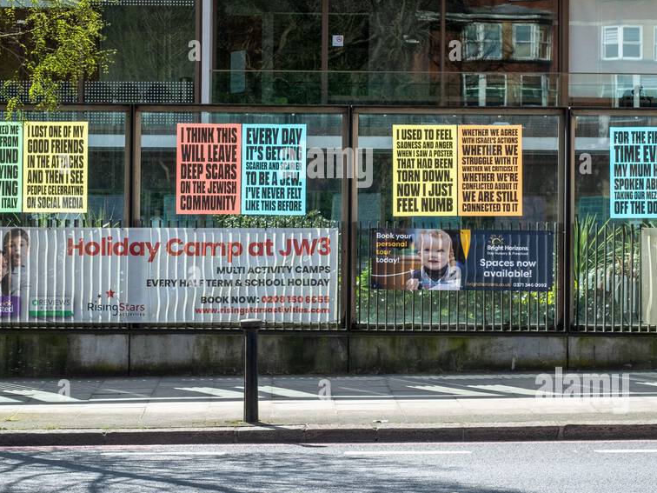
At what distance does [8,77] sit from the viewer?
17418 millimetres

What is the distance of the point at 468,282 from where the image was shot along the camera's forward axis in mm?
14925

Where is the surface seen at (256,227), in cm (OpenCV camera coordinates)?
(-88, -24, 1494)

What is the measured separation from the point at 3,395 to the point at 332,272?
4.12 metres

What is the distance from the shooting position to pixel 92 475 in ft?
30.6

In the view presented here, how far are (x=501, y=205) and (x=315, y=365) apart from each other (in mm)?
3011

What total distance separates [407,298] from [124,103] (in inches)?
166

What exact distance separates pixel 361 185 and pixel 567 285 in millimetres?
2799

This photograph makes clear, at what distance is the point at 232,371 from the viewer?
1489cm

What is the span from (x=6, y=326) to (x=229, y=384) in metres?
2.91

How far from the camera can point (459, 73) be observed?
1640 cm

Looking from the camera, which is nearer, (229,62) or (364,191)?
(364,191)

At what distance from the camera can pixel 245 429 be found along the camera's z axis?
36.5 feet

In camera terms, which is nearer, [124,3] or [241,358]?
[241,358]

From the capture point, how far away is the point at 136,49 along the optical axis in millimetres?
17734

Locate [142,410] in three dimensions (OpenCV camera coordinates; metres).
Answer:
(-1.87, 1.64, 12.25)

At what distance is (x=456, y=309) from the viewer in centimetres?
1493

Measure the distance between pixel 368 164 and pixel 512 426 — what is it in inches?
188

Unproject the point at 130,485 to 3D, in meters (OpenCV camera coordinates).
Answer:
(-1.43, 1.73, 8.87)

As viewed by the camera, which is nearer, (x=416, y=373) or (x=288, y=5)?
(x=416, y=373)

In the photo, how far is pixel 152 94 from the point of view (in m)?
17.5
